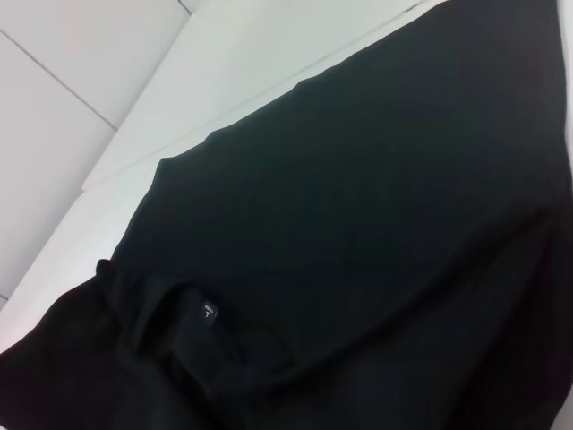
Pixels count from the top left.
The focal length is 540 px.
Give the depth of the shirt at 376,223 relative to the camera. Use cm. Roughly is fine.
Approximately 38 cm.
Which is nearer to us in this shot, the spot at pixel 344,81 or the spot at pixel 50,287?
I'd say the spot at pixel 344,81.
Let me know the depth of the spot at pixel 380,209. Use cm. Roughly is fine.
38 cm, roughly.
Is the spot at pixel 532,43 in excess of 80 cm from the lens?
No
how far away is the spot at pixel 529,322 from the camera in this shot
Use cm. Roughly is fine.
Roughly 27 cm.
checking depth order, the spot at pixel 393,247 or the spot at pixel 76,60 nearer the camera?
Pretty sure it's the spot at pixel 393,247.
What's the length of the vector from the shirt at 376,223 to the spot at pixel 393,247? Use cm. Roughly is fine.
Close to 3 cm.
